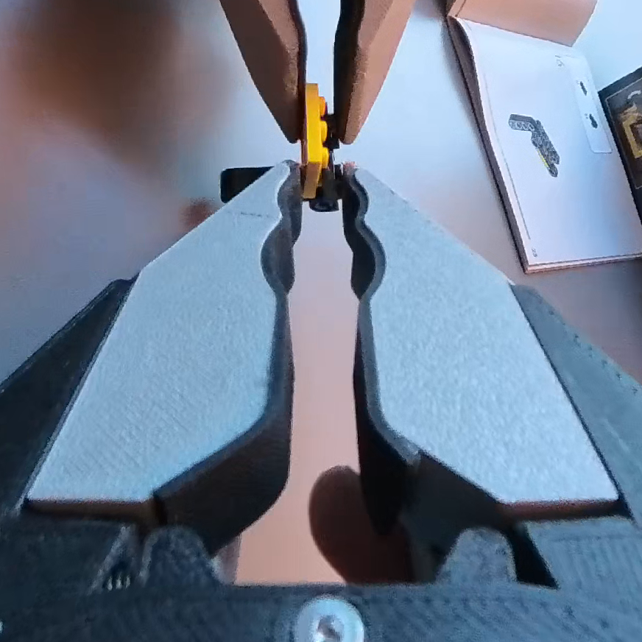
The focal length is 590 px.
How far does the camera sit from point 441,316? 9.0 cm
quick check: point 221,335 or point 450,127 closer to cam? point 221,335
More than 7.4 cm between the camera and point 339,512? Write 1 for yes and 0 for no. 1
So how far is point 89,444 from point 202,264? 3.6 cm
